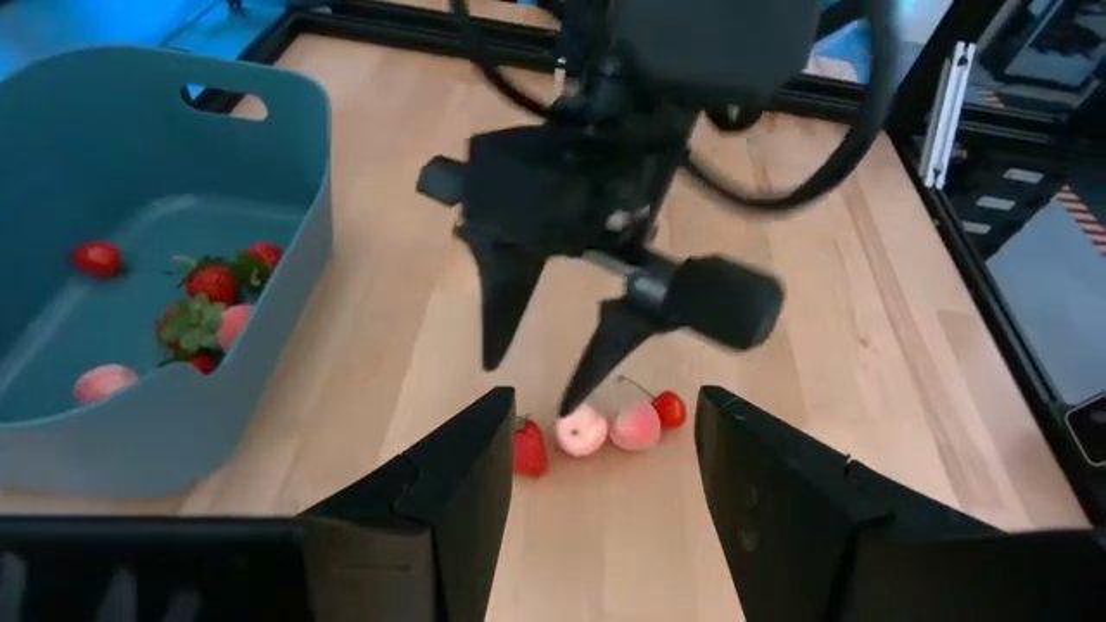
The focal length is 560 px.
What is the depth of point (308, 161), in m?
0.414
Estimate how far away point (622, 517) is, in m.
0.333
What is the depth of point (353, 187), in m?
0.490
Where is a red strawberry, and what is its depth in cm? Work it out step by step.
Pixel: (531, 460)
Opposite edges: (530, 420), (530, 476)
Span in the image = 476 − 420 = 56 px
True span ≈ 3.3 cm
Depth = focal length × true span ÷ span in the image = 560 × 3.3 ÷ 56 = 33.0 cm
